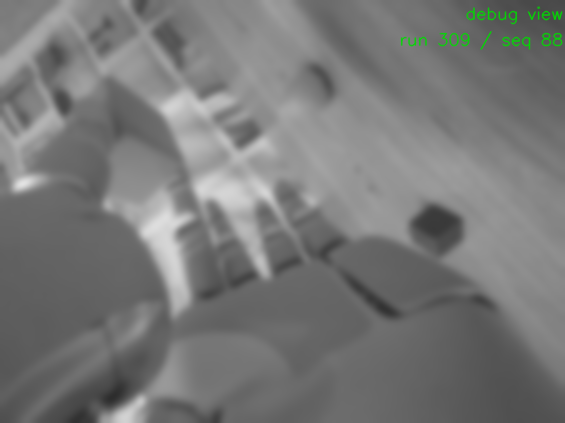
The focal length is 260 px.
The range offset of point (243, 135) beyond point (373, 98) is 38 cm.
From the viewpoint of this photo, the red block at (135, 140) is 11 cm away.
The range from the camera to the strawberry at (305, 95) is 25 cm.
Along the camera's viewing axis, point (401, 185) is 26 cm out.
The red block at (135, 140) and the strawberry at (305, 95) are 17 cm apart.
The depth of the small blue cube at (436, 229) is 22 cm.
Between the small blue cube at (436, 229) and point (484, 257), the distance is 4 cm.
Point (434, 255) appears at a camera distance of 23 cm.
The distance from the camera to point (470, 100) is 16 cm.
